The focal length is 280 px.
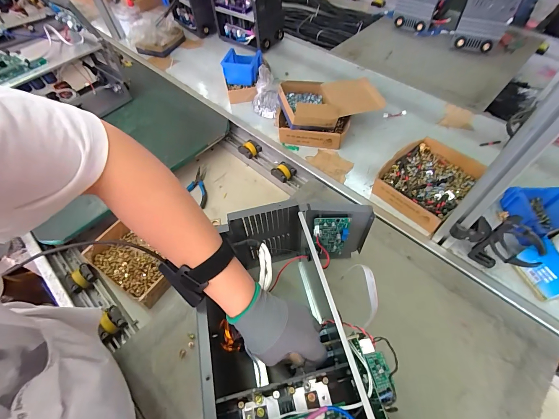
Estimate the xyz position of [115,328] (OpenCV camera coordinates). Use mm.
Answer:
(-344, 251, 598)

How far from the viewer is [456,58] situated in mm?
1054

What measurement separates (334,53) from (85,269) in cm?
113.1

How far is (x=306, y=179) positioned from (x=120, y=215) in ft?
1.892

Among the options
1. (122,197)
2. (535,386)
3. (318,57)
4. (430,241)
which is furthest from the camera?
(318,57)

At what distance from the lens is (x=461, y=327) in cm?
54.8

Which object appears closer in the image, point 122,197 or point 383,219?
point 122,197

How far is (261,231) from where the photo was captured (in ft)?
1.769

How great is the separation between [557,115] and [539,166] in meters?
0.535

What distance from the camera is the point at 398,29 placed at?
117.9cm

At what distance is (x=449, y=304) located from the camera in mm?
571

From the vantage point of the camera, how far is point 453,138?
841 mm

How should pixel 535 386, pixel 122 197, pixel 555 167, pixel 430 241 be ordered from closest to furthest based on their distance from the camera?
pixel 122 197 < pixel 535 386 < pixel 430 241 < pixel 555 167

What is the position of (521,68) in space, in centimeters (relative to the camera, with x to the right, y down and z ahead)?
(89.5, -52.3, 104.8)

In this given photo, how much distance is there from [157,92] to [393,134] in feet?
2.673

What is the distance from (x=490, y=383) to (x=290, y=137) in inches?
27.19

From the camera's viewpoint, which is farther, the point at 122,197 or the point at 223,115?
the point at 223,115

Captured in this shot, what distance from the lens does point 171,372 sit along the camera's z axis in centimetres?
51.5

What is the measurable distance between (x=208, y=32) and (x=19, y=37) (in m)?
0.911

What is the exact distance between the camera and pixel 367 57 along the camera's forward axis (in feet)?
3.700

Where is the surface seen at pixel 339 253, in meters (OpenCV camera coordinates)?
(0.127, 0.094, 0.605)

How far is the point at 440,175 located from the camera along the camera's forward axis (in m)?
0.715

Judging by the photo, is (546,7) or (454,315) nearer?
(454,315)
